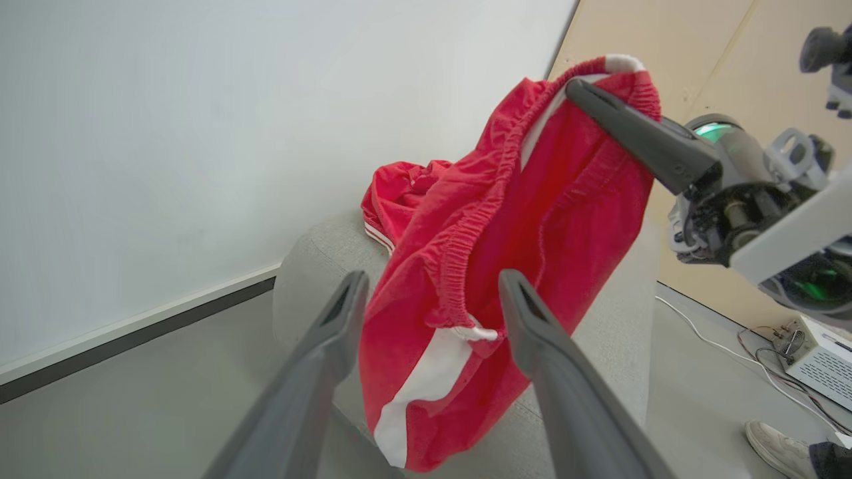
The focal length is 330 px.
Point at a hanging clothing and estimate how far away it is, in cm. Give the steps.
Position in the image: (506, 219)
Edges: (362, 387), (634, 59)
Size in pixels = √((634 − 362)² + (387 − 59)²) = 426 px
Actual size ≈ 29.3 cm
Depth = focal length × actual size / size in pixels = 330 × 29.3 / 426 = 22.7 cm
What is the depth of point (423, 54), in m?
0.831
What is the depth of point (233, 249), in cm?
68.7
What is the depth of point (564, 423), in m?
0.064
